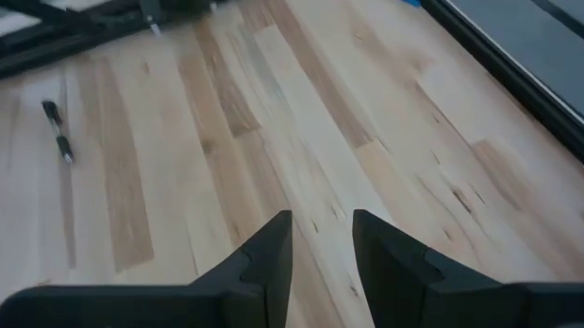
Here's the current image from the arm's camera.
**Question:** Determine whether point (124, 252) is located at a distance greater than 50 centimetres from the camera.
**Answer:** No

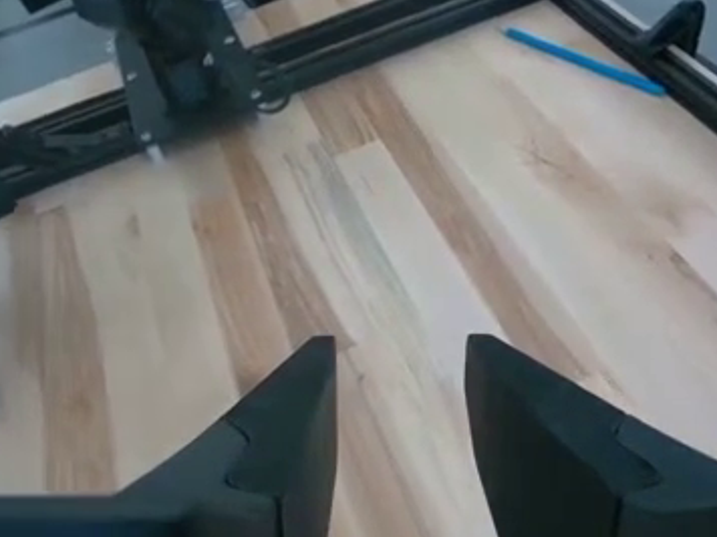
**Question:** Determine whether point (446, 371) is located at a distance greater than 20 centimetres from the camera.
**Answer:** Yes

